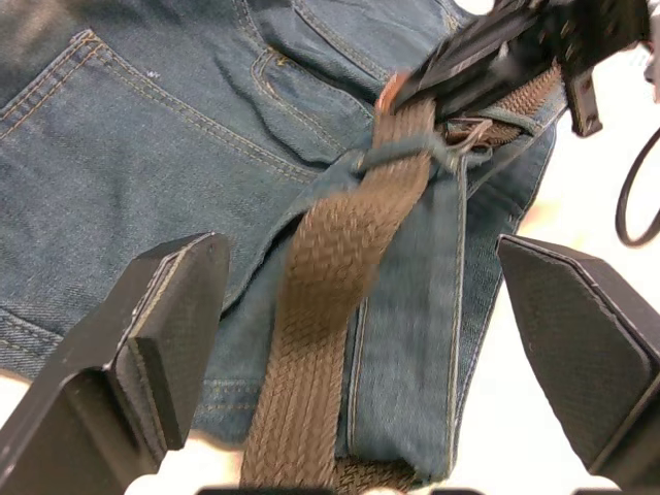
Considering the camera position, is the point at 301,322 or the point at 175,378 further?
the point at 301,322

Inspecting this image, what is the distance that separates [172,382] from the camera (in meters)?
0.069

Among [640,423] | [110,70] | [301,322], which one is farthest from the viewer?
[110,70]

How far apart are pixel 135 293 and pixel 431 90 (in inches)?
6.72

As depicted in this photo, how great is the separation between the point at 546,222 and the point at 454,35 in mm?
185

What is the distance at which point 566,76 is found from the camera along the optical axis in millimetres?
185

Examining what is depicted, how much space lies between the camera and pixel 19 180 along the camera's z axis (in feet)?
0.621

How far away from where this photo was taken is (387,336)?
0.178 metres

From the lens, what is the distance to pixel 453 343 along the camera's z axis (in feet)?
0.585

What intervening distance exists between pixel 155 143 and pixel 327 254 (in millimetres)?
133

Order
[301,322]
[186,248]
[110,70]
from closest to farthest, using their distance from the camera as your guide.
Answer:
[186,248], [301,322], [110,70]

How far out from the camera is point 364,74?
11.19 inches

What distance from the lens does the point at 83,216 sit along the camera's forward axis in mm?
191

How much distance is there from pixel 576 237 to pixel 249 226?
0.260m

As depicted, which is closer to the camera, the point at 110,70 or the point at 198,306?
the point at 198,306

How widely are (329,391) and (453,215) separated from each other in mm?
98

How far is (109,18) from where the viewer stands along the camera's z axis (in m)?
0.230

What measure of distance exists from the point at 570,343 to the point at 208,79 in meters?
0.243

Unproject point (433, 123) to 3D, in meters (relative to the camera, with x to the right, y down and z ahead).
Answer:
(0.050, -0.059, 0.194)

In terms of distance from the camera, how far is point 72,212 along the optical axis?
0.190 metres

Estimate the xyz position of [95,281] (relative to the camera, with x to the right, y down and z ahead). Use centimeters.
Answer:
(-10.3, 1.6, 17.8)

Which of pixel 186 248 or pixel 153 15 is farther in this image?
pixel 153 15

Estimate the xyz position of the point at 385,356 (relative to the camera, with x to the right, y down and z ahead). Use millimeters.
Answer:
(24, 47, 174)
